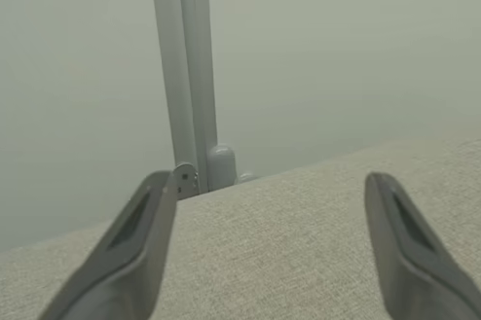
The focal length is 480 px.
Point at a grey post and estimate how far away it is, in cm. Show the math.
Location: (178, 2)
Endpoints: (154, 13), (210, 7)
Size in the image = √((210 − 154)² + (13 − 7)²) = 56 px
Actual size ≈ 6.9 cm
Depth = focal length × actual size / size in the image = 480 × 6.9 / 56 = 59.1 cm
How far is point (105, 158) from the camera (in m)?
0.586
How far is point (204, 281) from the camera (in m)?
0.249
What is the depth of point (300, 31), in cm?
64.7
